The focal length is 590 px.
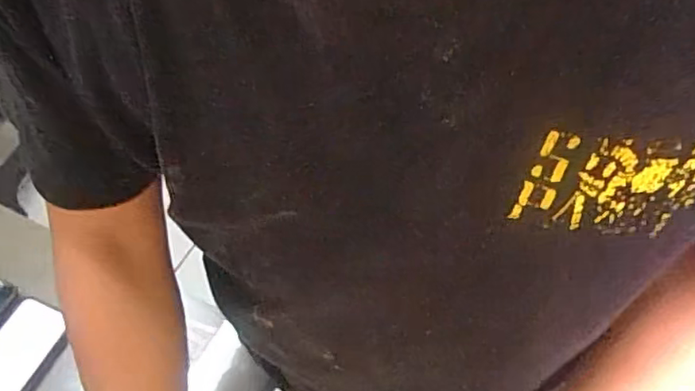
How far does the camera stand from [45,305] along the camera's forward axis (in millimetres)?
656

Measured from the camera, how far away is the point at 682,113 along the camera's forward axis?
0.609ft

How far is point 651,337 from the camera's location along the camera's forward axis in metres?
0.356

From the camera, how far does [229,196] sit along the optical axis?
0.297 meters

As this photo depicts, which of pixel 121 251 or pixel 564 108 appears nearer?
pixel 564 108

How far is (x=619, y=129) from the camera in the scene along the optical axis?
0.630 feet

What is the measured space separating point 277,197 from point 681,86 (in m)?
0.190

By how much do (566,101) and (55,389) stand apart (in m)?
0.605

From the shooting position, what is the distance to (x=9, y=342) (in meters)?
0.637

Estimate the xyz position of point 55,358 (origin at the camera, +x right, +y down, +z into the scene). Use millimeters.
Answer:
(-318, 178, 627)

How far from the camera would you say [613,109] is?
189 mm

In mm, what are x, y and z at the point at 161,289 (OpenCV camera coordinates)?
(-138, 71, 432)

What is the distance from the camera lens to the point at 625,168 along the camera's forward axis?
201mm

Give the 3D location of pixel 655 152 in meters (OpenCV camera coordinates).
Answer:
(0.100, -0.013, 0.196)

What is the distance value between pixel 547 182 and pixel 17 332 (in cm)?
63.2

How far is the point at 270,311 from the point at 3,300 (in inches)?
17.13

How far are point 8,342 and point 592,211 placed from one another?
644mm

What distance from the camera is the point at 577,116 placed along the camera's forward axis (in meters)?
0.193

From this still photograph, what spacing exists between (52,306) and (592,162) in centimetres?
63.7
